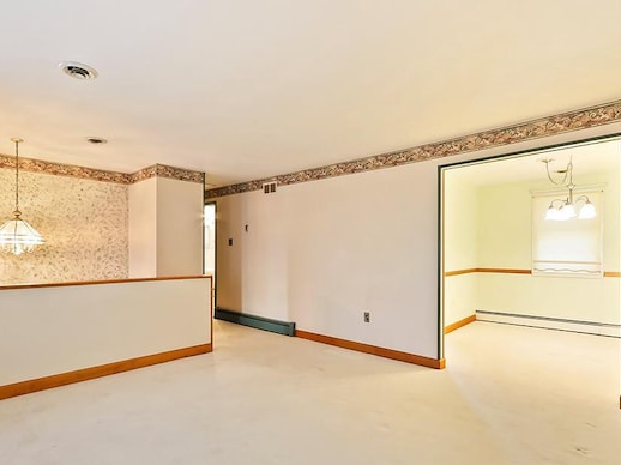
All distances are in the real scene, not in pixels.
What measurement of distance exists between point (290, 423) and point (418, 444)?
2.89 feet

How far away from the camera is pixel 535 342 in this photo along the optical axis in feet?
16.4

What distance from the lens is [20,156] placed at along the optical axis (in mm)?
4163

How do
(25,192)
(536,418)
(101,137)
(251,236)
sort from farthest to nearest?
(251,236) → (25,192) → (101,137) → (536,418)

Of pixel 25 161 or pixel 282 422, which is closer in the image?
pixel 282 422

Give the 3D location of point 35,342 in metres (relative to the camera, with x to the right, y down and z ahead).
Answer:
(-2.50, 0.99, 2.93)

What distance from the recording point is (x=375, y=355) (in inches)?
166

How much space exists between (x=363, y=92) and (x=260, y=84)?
0.76 metres

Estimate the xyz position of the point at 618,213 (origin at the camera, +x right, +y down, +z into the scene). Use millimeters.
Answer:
(4440, -253, 5350)

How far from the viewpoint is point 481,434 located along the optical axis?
7.93ft

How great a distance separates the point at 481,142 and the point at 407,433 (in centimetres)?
281

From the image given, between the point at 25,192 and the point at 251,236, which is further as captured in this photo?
the point at 251,236

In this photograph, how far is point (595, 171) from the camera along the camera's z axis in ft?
17.9

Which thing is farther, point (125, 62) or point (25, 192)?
point (25, 192)

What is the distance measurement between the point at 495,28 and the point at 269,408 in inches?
114

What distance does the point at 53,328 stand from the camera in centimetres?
304

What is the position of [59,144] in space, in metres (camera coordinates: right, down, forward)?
(-2.84, -0.99, 3.77)

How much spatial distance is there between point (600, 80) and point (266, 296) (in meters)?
4.48

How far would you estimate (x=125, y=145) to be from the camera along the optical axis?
384cm

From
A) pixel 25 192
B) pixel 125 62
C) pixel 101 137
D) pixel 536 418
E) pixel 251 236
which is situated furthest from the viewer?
pixel 251 236

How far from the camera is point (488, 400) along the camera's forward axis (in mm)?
2990

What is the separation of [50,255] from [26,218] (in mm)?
546

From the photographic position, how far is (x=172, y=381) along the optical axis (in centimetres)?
321
